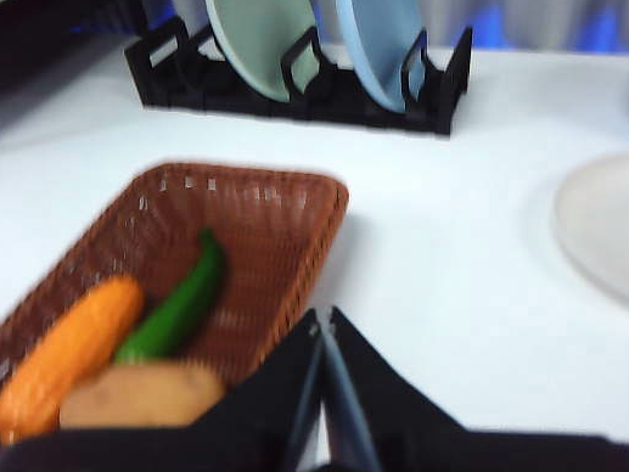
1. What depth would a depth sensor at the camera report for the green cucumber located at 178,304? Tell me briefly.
It's about 39.0 cm away.
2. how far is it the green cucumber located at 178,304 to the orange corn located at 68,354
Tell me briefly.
They're about 7.4 cm apart.
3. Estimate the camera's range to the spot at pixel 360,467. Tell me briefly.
Close to 8.7 cm.
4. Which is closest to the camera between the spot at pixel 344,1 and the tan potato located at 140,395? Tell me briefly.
The tan potato located at 140,395 is closest.
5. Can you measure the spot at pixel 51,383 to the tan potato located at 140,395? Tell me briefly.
Roughly 6.7 cm.
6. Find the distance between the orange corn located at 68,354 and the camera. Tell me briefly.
Depth: 35.2 cm.
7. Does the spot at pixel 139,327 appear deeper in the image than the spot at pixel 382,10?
no
